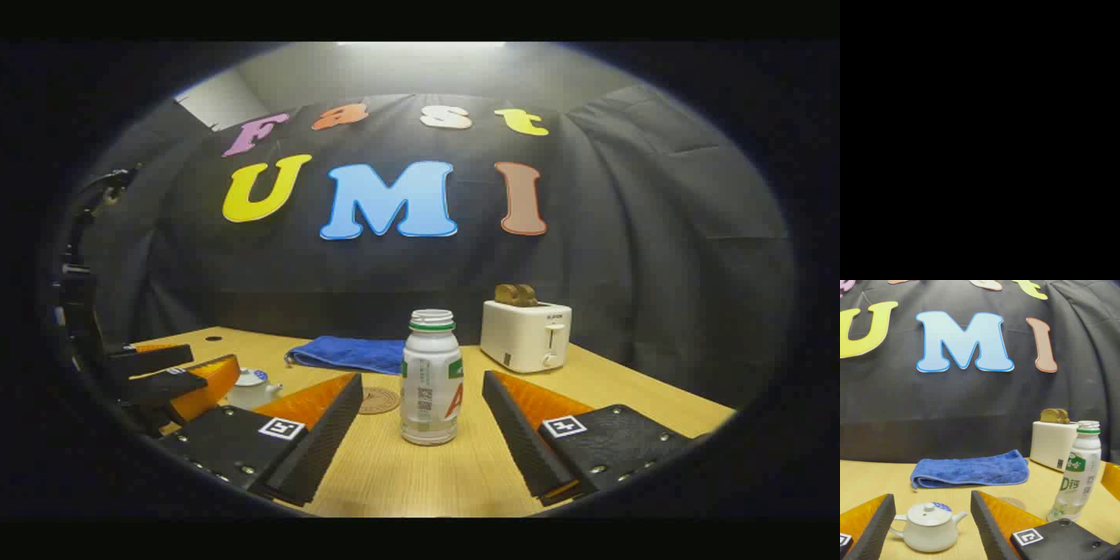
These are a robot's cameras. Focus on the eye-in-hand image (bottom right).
Input: Camera-to-white toaster near (x=1051, y=442) range?
a. 26.8 centimetres
b. 6.9 centimetres
c. 13.6 centimetres
d. 52.7 centimetres
Output: d.
Input: I'm trying to tell which is farther from the camera, the white teapot near (x=929, y=533) or the folded blue towel near (x=970, y=469).
a. the white teapot
b. the folded blue towel
Output: b.
Input: Point (x=893, y=354) closer than 100 centimetres to the lens?
a. No
b. Yes
Output: b.
